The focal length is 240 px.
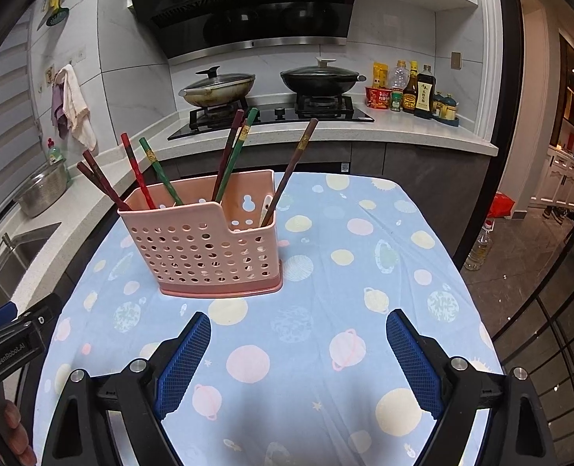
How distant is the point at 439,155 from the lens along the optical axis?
74.0cm

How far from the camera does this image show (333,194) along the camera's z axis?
1.632 ft

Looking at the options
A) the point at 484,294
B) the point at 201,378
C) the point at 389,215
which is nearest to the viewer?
the point at 201,378

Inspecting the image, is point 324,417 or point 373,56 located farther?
point 373,56

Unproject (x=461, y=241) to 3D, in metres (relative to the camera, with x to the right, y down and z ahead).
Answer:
(0.885, 0.030, 1.013)

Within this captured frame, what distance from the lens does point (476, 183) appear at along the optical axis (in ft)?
2.619

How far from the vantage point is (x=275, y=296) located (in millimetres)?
313

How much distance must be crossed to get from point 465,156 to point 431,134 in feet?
0.650

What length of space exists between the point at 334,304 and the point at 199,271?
0.576 ft

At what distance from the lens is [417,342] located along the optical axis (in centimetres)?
7.9

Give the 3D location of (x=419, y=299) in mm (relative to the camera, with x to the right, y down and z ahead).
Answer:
(180, 89, 286)

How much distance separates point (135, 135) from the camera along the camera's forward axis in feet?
2.611

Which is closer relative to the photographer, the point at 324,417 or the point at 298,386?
the point at 324,417

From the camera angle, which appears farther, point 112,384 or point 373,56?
point 373,56

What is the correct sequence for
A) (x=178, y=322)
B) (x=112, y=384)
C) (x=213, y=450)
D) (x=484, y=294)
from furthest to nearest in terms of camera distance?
(x=484, y=294) → (x=178, y=322) → (x=213, y=450) → (x=112, y=384)

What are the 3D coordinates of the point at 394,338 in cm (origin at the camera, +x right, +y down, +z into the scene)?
(5.0, 4.9, 9.7)

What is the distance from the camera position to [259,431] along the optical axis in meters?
0.179

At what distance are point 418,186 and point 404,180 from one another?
2.82 inches

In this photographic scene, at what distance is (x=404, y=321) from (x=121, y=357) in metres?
0.333

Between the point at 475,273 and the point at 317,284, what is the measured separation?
1444 mm

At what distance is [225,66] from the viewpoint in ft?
3.369

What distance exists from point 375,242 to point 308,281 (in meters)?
0.136

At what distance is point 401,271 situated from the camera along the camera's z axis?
32.8 cm
